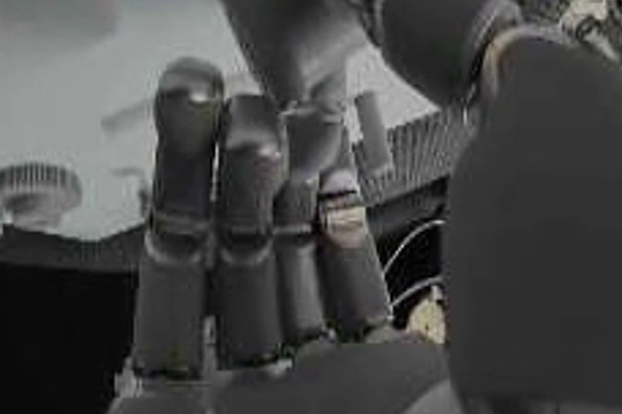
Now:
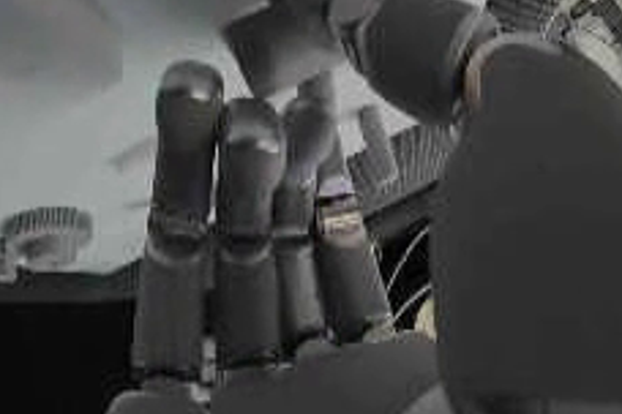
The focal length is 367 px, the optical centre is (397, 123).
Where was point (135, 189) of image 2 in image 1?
[127, 155]
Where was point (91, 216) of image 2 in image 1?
[81, 178]
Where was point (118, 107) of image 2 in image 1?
[113, 65]
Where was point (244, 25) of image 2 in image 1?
out of view
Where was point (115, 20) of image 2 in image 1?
out of view
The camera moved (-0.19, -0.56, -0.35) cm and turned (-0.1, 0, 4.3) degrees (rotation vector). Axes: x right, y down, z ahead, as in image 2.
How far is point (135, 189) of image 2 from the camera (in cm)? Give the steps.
Match in image 1: (127, 155)
Lens distortion: too large to triangulate
Estimated depth ≈ 19.9 cm
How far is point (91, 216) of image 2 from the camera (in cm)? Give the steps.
Match in image 1: (81, 178)
Lens distortion: too large to triangulate
Estimated depth ≈ 19.6 cm
